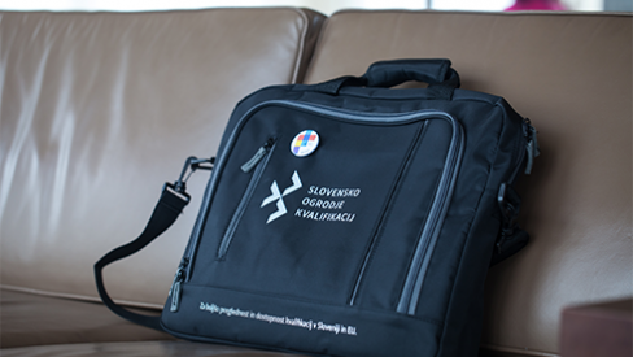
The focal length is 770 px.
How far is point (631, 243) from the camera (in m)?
0.924
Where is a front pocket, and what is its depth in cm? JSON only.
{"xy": [317, 203], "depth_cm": 93.1}
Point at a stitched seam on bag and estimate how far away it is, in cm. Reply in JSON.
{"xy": [318, 304], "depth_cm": 86.1}
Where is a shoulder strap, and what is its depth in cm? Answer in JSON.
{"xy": [147, 236], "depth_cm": 108.5}
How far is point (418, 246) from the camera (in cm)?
86.4
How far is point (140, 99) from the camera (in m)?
1.278
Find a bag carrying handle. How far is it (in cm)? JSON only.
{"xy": [400, 75], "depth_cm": 105.3}
